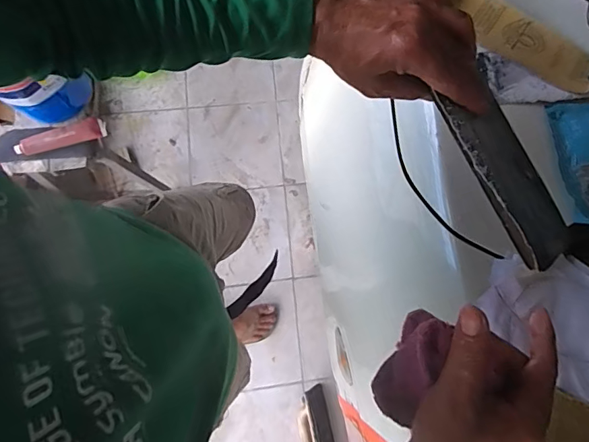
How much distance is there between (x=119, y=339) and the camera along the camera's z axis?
0.34m

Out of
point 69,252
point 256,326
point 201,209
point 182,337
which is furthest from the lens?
point 256,326

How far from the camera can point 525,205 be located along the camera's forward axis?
35.4 centimetres

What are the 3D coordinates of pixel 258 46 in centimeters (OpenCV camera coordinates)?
(-3.0, -14.8, 36.4)

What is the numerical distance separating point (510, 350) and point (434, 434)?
9.2cm

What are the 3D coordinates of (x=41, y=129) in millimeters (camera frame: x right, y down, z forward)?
(-596, -226, 1104)

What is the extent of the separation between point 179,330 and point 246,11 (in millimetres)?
271

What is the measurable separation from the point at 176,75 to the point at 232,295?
848 millimetres

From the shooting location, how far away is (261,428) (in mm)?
1489

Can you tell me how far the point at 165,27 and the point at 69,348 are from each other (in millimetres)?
248

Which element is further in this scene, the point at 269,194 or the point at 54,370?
the point at 269,194

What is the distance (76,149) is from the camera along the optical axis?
1.10 m

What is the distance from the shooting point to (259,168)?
1.60m

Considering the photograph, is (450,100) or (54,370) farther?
(450,100)

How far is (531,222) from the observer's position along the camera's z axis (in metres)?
0.35

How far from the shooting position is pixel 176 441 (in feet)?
1.19

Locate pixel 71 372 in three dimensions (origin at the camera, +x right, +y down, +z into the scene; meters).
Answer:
(-0.125, 0.083, 0.284)

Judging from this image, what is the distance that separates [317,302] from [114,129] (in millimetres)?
956

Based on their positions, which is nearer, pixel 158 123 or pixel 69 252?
pixel 69 252

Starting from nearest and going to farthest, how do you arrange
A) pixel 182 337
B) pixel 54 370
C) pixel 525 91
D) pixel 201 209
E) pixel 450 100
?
pixel 54 370, pixel 450 100, pixel 182 337, pixel 525 91, pixel 201 209

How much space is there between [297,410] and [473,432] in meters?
1.25

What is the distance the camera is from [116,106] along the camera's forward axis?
66.55 inches

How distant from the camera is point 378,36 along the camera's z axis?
33.2cm
